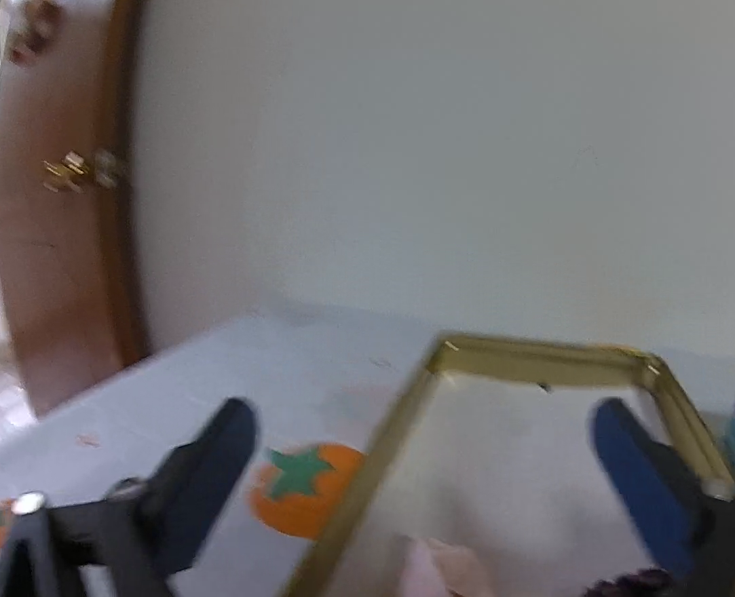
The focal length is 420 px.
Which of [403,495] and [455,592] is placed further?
[403,495]

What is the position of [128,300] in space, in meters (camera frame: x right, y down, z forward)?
(-0.462, 0.007, 0.708)

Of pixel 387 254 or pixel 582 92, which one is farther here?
pixel 387 254

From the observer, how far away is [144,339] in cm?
75.1

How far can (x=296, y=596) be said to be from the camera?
13.0 centimetres

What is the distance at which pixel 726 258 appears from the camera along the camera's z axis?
1.041ft

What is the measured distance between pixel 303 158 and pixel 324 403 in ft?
1.001

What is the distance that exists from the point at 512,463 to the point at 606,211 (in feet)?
0.897

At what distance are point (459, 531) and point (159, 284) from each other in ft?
2.171

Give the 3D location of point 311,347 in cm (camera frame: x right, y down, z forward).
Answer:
(-6.1, 5.2, 44.1)

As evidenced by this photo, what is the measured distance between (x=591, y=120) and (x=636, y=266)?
0.158m

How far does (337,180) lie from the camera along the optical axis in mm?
482

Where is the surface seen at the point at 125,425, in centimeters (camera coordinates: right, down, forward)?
(-20.1, 10.3, 29.0)

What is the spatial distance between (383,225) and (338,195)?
0.222 ft

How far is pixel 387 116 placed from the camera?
43.1 cm

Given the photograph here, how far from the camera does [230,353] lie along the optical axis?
42.5 cm

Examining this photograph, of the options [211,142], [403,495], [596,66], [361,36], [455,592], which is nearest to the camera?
[455,592]

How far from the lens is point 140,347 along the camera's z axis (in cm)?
74.9

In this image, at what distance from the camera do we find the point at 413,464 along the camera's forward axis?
0.809ft

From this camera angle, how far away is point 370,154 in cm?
45.4

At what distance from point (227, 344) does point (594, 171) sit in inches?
16.95

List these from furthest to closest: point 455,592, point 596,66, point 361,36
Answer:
1. point 361,36
2. point 596,66
3. point 455,592

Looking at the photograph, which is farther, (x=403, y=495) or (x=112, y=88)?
(x=112, y=88)
